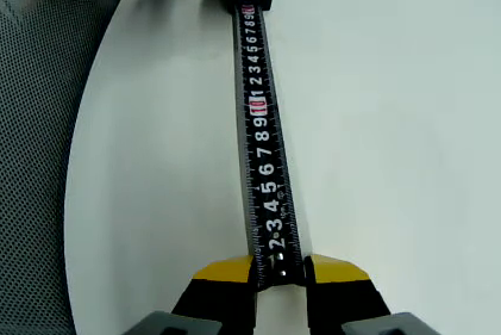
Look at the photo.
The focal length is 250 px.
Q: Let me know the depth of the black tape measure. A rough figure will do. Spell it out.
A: one hundred twenty-one millimetres
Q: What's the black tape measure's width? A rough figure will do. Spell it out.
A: twenty-four millimetres
